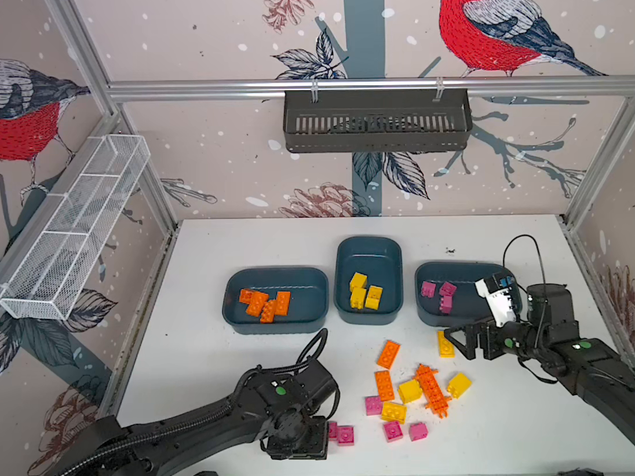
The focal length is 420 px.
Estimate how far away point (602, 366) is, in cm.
57.6
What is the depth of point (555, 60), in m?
0.949
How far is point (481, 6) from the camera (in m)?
0.871
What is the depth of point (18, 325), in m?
0.730
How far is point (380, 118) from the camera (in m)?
1.086
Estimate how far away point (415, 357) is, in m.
0.949
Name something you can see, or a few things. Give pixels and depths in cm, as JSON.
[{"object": "pink lego", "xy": [448, 289], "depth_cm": 106.4}, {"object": "yellow lego upright", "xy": [375, 293], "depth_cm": 105.8}, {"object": "white wire mesh shelf", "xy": [73, 221], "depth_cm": 81.2}, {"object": "yellow square lego", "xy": [409, 392], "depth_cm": 89.3}, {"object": "yellow square lego", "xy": [457, 385], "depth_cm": 89.9}, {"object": "pink lego", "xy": [419, 431], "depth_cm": 83.9}]
